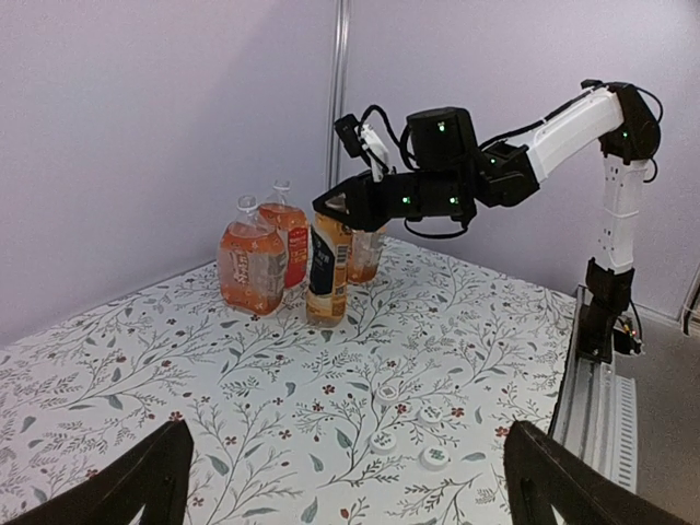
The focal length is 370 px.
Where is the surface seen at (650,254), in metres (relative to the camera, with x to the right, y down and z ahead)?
(0.697, -0.008, 0.661)

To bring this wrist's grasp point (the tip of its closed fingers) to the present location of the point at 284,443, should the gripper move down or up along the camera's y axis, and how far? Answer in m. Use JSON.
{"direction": "down", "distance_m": 0.155}

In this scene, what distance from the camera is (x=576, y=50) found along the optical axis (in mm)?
625

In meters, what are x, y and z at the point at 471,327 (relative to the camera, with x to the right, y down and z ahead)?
(0.216, 0.120, 0.613)

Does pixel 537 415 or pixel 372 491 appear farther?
pixel 537 415

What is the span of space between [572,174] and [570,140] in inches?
16.25

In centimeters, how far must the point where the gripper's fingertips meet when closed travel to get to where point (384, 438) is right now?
32.7

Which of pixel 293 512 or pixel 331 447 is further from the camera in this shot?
pixel 331 447

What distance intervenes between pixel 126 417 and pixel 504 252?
2.843 ft

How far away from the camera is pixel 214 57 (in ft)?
2.141

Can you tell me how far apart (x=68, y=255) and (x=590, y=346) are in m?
0.921

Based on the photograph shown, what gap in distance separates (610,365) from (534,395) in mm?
190

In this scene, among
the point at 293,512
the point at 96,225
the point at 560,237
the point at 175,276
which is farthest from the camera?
the point at 560,237

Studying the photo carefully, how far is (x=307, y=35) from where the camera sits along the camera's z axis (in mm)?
840

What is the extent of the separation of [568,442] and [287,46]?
0.954 meters

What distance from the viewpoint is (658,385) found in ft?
1.478

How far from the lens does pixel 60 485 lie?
263 millimetres

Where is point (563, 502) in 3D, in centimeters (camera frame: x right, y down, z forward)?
(4.7, 5.3, 5.9)

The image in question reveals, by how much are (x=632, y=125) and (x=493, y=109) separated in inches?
17.07

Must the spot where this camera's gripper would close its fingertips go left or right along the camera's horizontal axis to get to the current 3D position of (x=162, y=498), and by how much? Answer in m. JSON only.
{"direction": "left", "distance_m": 0.049}

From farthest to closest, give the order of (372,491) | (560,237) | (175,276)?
1. (560,237)
2. (175,276)
3. (372,491)

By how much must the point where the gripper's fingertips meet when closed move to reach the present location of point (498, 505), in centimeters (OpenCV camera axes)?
(15.5, 20.3, 21.0)

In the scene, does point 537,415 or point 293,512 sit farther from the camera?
point 537,415

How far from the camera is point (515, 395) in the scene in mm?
460

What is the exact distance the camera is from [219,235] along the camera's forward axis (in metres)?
0.811

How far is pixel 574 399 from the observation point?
1.453 feet

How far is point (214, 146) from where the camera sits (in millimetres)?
729
